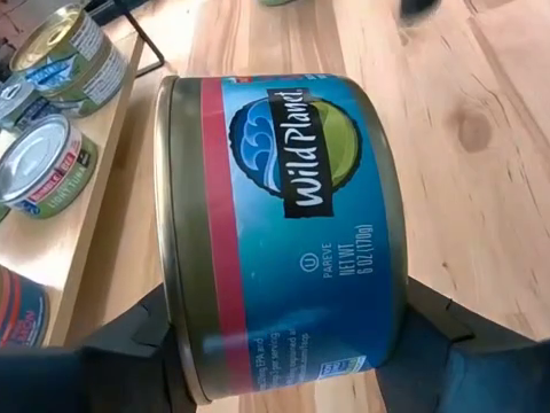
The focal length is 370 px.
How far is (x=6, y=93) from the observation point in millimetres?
374

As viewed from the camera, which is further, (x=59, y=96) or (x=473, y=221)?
(x=59, y=96)

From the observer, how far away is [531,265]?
0.179m

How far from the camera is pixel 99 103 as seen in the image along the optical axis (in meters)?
0.339

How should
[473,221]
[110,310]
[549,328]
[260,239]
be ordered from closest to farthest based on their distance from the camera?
[260,239], [549,328], [473,221], [110,310]

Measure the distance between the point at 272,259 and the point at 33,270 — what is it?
26.7 cm

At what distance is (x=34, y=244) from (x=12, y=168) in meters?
0.067

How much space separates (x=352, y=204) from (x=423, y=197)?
0.164m

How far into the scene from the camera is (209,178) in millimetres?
68

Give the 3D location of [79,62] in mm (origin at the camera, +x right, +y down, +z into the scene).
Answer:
(-171, -126, 314)

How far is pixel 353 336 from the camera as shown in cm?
7.2

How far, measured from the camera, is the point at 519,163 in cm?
20.6

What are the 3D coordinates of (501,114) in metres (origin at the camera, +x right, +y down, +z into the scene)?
(0.132, -0.054, 0.225)

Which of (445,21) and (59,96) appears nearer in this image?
(445,21)

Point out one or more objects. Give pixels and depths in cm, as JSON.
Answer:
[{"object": "blue-labelled can", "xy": [283, 230], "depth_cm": 6.8}]

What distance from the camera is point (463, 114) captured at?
23.5 centimetres

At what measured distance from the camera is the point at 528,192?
0.197 meters
